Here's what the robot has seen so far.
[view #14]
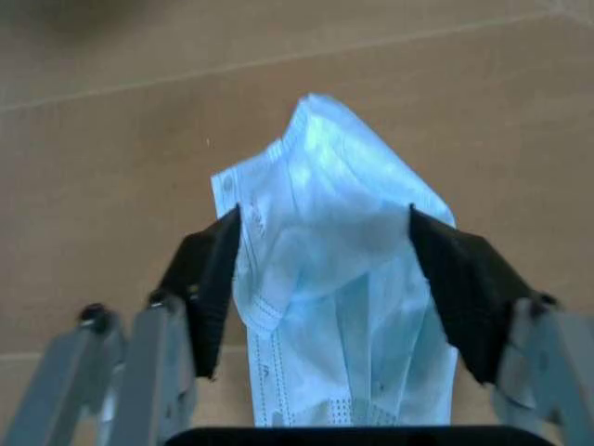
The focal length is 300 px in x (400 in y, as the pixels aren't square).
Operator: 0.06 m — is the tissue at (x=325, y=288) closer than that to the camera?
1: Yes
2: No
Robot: 2
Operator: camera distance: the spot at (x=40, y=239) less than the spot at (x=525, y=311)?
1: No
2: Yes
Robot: 1
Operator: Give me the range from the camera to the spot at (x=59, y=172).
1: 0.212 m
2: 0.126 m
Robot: 1
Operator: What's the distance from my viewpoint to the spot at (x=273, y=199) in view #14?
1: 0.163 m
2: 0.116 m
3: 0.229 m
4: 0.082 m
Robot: 1
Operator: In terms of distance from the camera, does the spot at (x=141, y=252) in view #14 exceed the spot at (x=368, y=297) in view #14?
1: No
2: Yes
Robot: 2
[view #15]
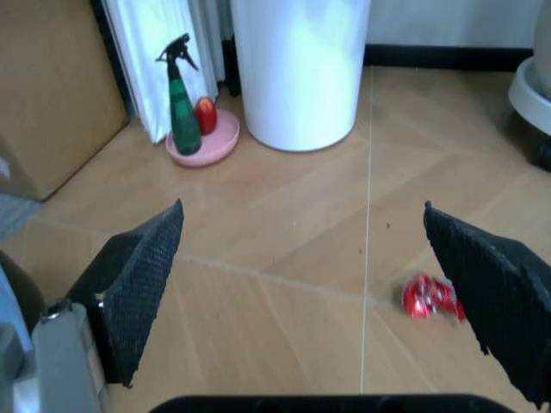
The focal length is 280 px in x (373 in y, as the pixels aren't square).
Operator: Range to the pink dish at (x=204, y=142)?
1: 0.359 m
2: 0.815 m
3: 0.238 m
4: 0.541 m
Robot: 2
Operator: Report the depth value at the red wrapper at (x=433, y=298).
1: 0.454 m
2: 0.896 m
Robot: 1
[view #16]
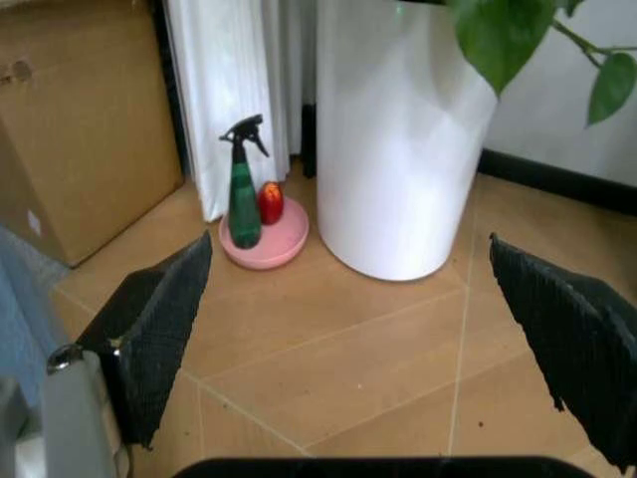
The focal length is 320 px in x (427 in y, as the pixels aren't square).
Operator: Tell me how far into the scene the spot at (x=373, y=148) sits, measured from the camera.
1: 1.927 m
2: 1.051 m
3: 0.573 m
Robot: 3
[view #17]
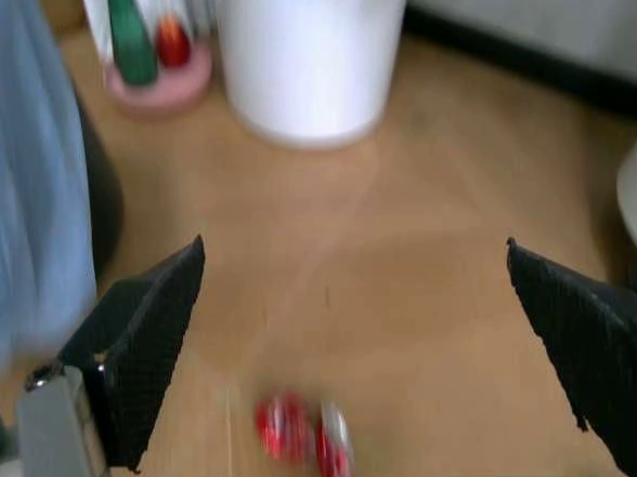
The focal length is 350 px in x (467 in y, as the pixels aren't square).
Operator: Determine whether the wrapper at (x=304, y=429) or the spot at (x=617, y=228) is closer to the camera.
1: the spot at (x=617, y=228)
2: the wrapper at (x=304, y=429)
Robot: 2
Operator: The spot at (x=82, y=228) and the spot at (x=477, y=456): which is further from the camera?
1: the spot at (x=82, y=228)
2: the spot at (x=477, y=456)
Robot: 2
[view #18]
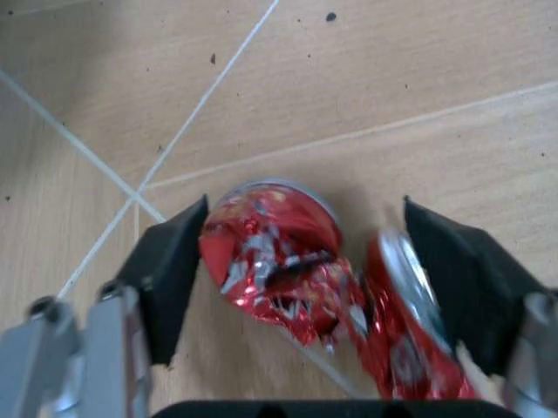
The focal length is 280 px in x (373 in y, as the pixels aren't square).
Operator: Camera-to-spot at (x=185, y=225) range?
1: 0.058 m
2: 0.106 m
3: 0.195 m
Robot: 2
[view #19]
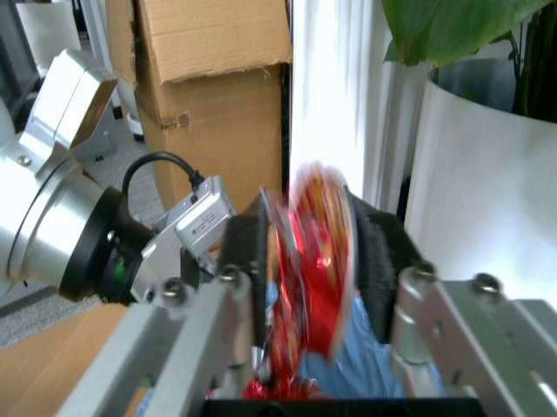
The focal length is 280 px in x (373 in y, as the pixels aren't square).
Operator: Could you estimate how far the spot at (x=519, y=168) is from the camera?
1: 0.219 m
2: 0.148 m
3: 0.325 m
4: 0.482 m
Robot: 3
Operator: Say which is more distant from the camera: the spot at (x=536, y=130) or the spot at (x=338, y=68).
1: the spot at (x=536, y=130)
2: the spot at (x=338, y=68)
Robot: 2
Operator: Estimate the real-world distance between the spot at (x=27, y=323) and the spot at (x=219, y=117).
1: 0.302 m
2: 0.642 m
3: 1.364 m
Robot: 2
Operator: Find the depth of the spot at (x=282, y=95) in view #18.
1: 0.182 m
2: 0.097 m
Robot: 1
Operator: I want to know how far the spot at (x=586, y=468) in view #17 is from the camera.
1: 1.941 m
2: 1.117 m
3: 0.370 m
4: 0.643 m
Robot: 3
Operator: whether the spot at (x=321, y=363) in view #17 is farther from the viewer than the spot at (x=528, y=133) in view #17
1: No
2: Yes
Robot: 1
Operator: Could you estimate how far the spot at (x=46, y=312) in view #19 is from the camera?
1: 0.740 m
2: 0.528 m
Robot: 1
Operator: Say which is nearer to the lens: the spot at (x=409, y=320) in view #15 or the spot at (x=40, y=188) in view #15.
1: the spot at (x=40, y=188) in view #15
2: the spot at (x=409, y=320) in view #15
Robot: 2
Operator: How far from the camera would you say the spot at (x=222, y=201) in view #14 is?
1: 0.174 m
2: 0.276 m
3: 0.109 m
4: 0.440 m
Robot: 1
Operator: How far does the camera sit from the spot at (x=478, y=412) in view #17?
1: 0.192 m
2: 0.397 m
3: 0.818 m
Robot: 2
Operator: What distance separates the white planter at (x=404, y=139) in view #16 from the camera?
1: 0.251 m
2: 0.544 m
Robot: 2
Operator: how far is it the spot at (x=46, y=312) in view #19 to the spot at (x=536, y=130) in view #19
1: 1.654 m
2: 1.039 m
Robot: 2
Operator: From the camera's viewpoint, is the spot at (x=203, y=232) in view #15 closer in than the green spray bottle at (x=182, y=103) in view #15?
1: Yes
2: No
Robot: 1
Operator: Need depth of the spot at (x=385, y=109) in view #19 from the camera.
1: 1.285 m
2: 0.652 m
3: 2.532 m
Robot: 2
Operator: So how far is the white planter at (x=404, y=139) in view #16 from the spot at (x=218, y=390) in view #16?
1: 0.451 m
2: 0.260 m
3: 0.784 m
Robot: 1
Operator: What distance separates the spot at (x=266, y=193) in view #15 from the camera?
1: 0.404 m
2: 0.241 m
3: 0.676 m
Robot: 3
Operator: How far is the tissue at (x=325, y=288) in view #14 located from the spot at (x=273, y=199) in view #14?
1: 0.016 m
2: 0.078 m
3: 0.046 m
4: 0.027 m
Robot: 3
